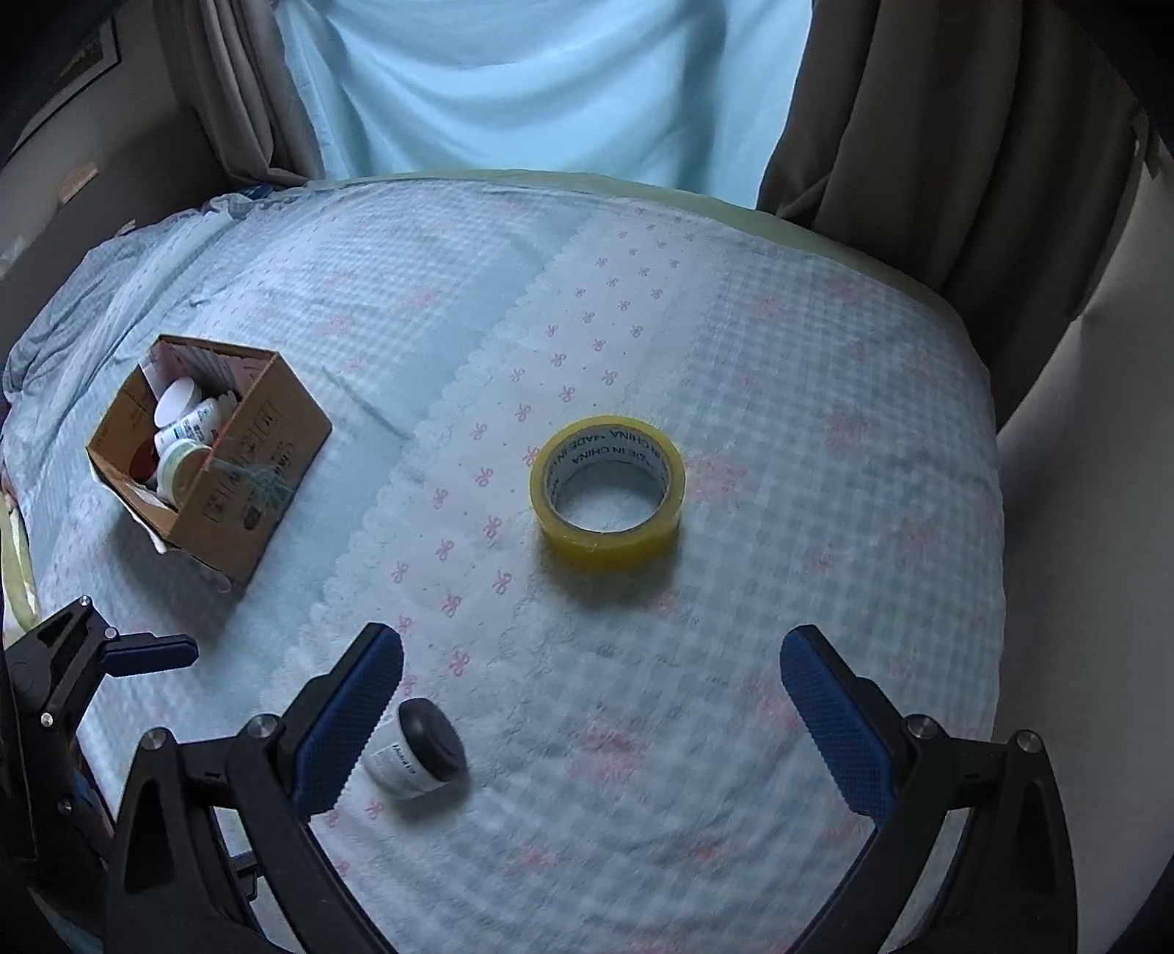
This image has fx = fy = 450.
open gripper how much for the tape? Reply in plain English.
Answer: Around 9 centimetres, I'd say.
